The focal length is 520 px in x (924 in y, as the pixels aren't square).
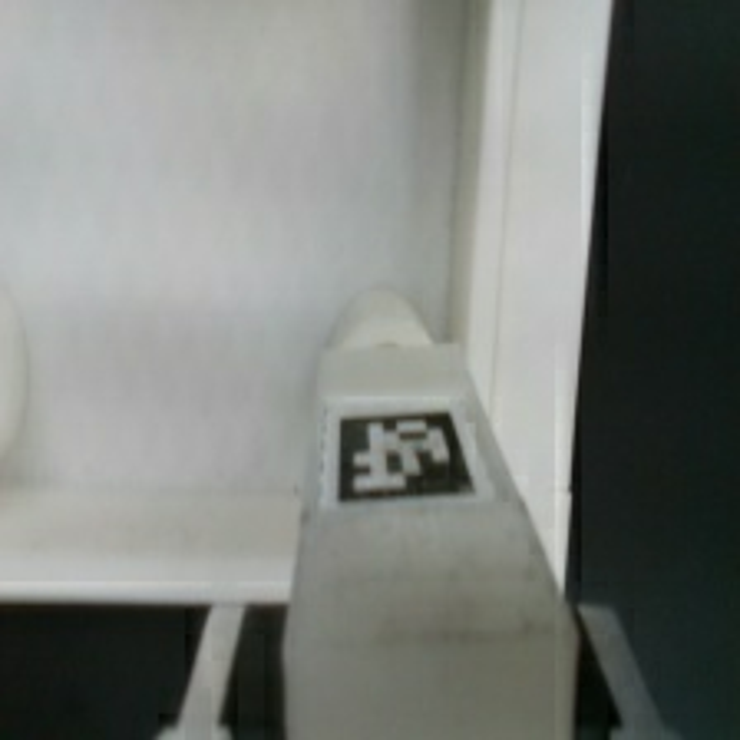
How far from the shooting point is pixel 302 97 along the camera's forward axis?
142 millimetres

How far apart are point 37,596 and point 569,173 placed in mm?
140

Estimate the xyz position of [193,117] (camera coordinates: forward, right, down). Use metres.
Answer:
(0.141, -0.049, -0.037)

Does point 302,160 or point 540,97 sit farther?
point 302,160

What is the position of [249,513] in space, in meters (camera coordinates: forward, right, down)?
(0.146, -0.035, 0.024)

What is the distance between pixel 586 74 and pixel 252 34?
0.275 ft

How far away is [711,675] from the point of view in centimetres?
17.5

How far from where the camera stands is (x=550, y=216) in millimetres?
122

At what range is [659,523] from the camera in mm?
166

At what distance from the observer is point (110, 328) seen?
0.480 feet

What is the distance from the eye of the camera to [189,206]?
0.144 meters

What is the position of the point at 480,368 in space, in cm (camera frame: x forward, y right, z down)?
(12.8, 2.6, 0.1)

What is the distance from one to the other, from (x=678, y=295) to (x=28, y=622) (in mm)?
203

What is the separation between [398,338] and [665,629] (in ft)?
0.368

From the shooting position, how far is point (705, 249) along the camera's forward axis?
0.511 feet

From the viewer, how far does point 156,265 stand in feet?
0.476

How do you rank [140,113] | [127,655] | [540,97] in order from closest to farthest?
[540,97] → [140,113] → [127,655]

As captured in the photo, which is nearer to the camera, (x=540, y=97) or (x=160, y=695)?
(x=540, y=97)

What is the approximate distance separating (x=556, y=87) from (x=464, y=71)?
31 millimetres

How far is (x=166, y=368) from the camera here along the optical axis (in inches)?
5.86

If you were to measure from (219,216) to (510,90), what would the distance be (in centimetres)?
7.9

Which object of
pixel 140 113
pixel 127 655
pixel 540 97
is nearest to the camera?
pixel 540 97
